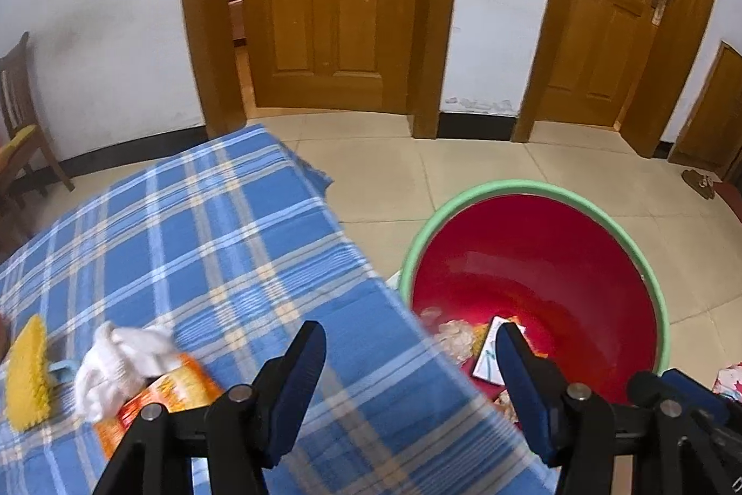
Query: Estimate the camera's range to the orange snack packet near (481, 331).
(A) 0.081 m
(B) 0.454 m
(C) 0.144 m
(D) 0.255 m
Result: B
